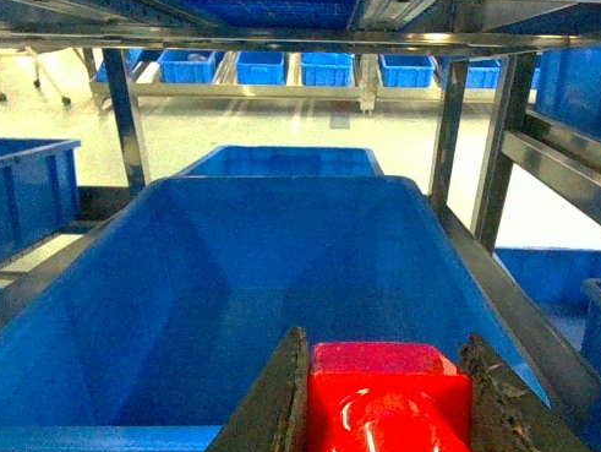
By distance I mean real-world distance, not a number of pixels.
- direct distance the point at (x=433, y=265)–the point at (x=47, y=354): 0.32m.
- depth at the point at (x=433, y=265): 0.45m.
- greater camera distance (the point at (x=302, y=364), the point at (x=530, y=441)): The point at (x=302, y=364).
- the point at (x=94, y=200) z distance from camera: 1.14m.
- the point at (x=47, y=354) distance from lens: 0.35m.
